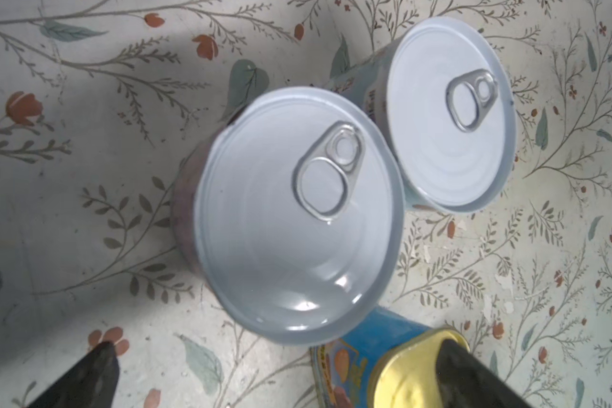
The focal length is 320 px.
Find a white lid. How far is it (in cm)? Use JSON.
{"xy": [298, 273], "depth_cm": 10.0}
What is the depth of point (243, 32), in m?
0.160
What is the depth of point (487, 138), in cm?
14.0
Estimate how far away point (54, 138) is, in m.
0.126
